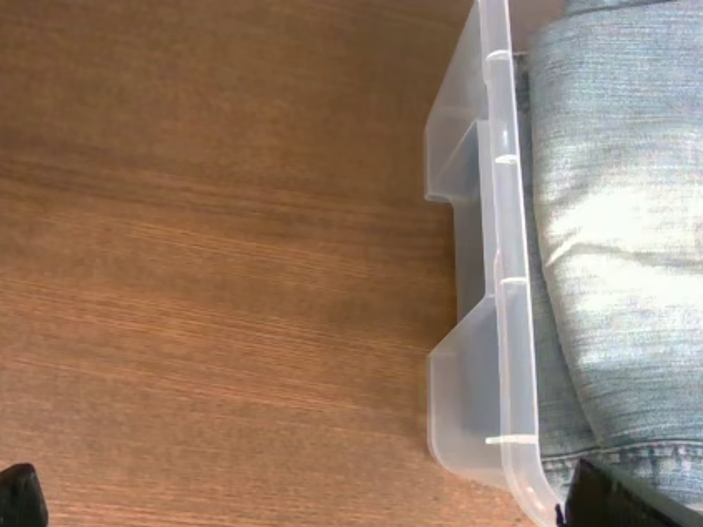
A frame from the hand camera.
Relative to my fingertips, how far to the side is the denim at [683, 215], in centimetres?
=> 16.9 to the right
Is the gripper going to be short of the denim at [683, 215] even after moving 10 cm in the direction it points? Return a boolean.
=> true
